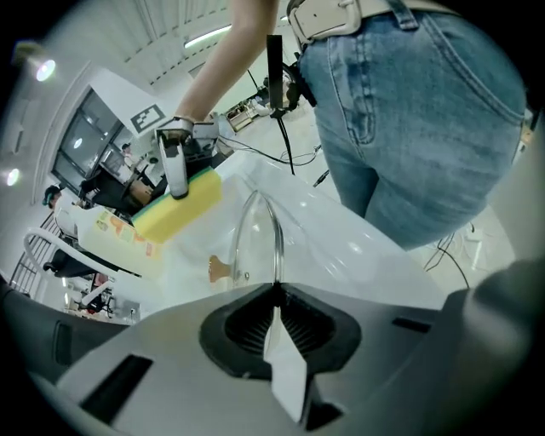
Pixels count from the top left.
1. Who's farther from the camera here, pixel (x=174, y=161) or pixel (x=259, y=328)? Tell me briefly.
It's pixel (x=174, y=161).
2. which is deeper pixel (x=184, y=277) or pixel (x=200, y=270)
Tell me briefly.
Pixel (x=200, y=270).
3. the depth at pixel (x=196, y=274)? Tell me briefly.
Maybe 12.7 inches.
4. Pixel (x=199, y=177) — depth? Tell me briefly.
It's about 6.8 inches away.
